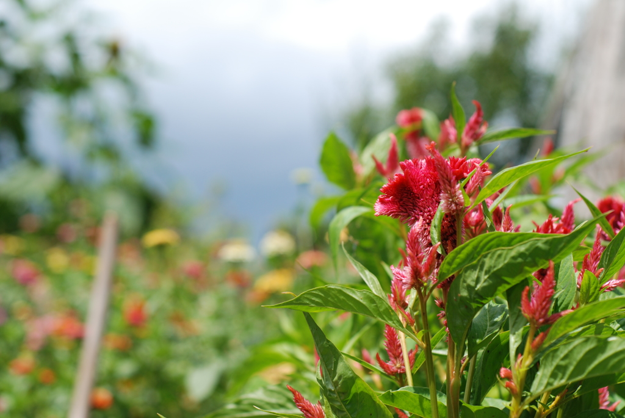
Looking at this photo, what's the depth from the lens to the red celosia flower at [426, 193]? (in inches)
14.8 in
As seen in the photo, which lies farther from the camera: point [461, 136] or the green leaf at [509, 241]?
Point [461, 136]
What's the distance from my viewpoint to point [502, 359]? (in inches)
15.2 in
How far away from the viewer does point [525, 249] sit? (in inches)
13.2 in
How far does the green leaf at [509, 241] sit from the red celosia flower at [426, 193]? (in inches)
2.6 in
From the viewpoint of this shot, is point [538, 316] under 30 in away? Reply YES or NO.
YES
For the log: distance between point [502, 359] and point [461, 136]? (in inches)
9.2 in
